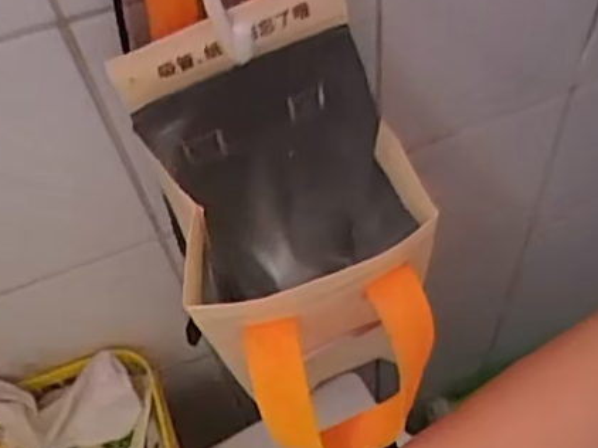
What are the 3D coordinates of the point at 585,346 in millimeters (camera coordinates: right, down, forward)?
(145, 62, 407)

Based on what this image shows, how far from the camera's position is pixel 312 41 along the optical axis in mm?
379

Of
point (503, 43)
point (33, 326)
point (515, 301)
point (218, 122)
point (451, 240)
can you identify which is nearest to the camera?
point (218, 122)

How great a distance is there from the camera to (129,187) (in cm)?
48.9

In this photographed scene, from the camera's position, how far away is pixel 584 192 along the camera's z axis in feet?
2.34

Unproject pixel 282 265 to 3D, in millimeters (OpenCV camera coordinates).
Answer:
(-12, 31, 624)

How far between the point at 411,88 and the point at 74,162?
21.1 cm

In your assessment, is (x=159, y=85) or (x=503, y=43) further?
(x=503, y=43)

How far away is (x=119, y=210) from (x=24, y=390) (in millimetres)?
187

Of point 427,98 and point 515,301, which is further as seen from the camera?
point 515,301

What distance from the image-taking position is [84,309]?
57.6 cm

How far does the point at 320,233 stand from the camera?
2.018 feet

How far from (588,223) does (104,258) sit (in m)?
0.47

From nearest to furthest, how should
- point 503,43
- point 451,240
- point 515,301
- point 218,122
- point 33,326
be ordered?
1. point 218,122
2. point 503,43
3. point 33,326
4. point 451,240
5. point 515,301

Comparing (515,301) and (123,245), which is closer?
(123,245)

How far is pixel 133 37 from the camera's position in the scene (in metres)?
0.39

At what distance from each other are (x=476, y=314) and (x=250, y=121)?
494mm

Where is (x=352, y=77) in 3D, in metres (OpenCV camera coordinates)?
(0.028, -0.076, 0.423)

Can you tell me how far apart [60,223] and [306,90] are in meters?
0.18

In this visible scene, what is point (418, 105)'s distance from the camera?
0.53 m

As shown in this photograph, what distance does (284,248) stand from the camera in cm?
61.5

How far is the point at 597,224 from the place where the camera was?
30.73 inches

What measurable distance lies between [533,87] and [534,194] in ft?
0.53
